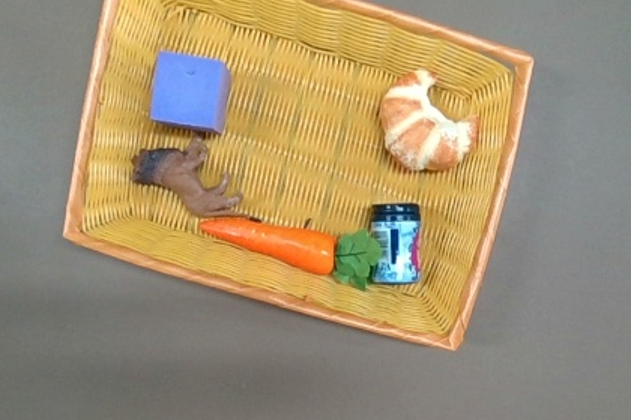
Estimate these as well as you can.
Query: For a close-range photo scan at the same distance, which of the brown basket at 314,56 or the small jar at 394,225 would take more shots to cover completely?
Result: the brown basket
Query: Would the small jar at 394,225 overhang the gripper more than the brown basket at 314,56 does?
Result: no
